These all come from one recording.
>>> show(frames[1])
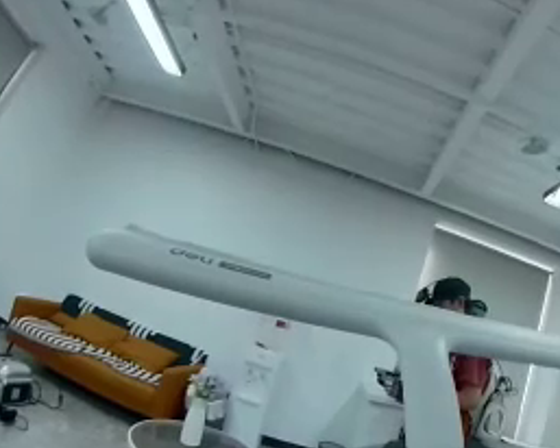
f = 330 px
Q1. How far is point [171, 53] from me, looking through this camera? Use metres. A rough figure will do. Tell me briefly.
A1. Close to 2.5 m.

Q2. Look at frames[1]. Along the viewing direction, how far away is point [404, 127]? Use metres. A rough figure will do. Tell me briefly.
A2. 2.6 m, roughly.

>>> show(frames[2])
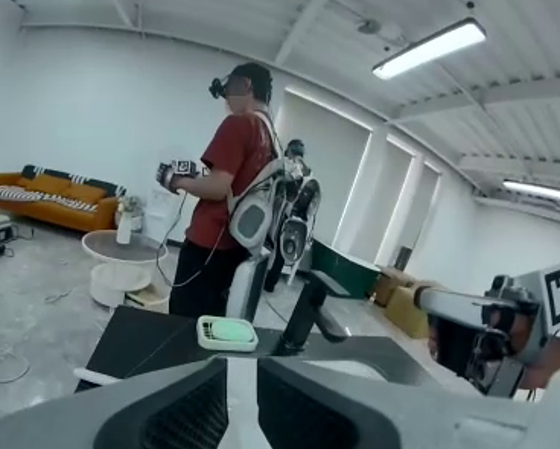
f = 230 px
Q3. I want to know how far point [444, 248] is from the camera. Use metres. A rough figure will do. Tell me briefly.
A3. Depth: 4.6 m.

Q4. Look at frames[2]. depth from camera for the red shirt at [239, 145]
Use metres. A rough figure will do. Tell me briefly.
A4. Looks like 0.8 m.

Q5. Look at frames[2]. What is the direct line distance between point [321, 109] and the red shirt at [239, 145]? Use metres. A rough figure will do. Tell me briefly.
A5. I get 3.1 m.

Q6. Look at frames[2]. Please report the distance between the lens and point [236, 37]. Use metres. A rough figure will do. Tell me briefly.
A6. Roughly 2.5 m.

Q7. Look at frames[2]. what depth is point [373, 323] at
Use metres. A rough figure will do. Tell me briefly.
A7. Its depth is about 2.7 m.

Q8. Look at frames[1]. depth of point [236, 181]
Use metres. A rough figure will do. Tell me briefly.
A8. That's 3.6 m.

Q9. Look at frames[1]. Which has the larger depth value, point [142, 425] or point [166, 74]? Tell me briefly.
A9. Point [166, 74] is the farther one.

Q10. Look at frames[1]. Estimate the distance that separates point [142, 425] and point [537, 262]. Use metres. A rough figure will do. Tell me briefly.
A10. Best guess: 3.9 m.

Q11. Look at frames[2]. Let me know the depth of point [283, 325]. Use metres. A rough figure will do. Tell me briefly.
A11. Depth: 2.0 m.

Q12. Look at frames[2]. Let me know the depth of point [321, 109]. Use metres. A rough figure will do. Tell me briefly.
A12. Roughly 3.4 m.

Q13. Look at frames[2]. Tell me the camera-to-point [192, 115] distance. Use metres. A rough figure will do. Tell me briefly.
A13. It's roughly 2.8 m from the lens.

